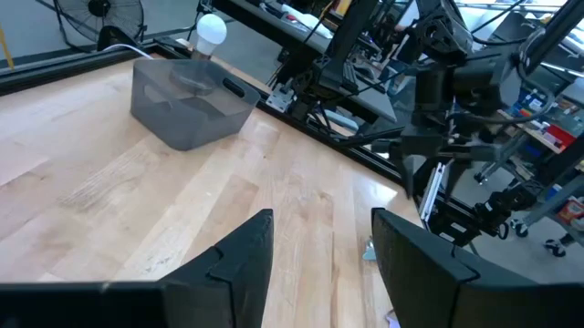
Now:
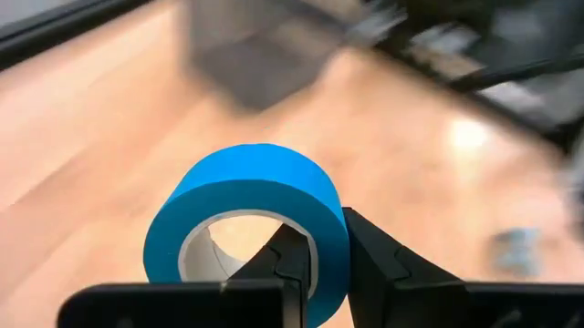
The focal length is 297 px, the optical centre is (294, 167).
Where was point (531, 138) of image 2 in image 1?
[395, 184]
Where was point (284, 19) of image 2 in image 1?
[211, 89]
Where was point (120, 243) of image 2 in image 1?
[79, 224]
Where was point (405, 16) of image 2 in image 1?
[301, 95]
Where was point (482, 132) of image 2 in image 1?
[358, 177]
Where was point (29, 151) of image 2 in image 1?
[2, 159]
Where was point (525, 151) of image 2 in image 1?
[389, 191]
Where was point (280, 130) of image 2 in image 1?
[206, 163]
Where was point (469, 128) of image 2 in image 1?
[350, 173]
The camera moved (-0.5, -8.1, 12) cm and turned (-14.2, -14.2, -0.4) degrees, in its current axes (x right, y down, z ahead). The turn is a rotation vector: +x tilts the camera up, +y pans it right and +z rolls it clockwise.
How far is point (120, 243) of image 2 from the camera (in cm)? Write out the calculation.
Same point in image 1: (79, 224)
Lens distortion: small
With the camera's turn undone = (79, 224) rotated by (14.2, 14.2, 0.4) degrees = (178, 146)
Shift in y = 146 - 243 = -97 px
Pixels from centre = 146 - 167 = -21 px
Depth = (focal length * move down - pixels from centre * move ahead) / shift = (297 * (-8.1) - (-21) * 12) / (-97) = (-2405.7 - (-252)) / (-97) = -2153.7 / (-97) = 22.2 cm
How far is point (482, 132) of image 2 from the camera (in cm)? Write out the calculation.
Same point in image 1: (358, 177)
Lens distortion: small
With the camera's turn undone = (358, 177) rotated by (14.2, 14.2, 0.4) degrees = (444, 100)
Shift in x = 444 - 482 = -38 px
Pixels from centre = 444 - 294 = 150 px
Depth = (focal length * move right - pixels from centre * move ahead) / shift = (297 * (-0.5) - 150 * 12) / (-38) = (-148.5 - 1800) / (-38) = -1948.5 / (-38) = 51.3 cm
